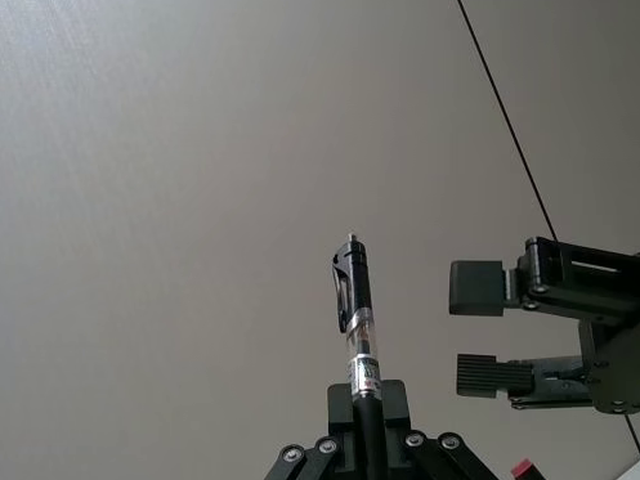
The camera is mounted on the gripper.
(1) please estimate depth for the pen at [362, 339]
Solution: 16.7 cm
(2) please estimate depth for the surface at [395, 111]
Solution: 47.9 cm
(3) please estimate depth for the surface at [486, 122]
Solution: 51.2 cm
